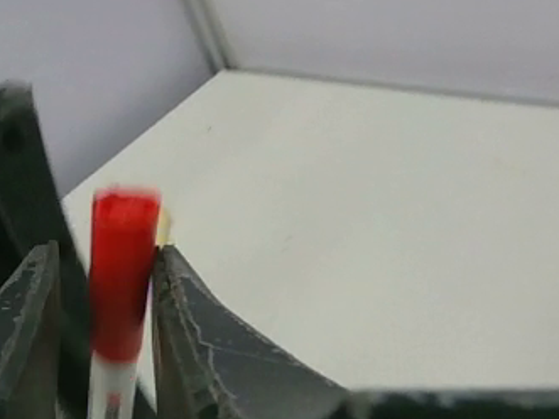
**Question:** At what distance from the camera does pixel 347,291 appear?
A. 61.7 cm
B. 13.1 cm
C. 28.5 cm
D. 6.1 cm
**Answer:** A

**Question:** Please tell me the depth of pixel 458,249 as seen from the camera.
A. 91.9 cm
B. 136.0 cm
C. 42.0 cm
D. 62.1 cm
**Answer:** D

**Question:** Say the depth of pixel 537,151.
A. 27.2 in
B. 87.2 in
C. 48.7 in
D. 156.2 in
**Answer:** A

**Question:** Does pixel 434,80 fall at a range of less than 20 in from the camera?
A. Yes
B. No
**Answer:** B

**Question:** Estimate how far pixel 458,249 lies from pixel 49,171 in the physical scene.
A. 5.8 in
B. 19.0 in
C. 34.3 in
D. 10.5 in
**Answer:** B

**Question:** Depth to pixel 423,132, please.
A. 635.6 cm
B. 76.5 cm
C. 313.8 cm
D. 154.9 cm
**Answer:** B

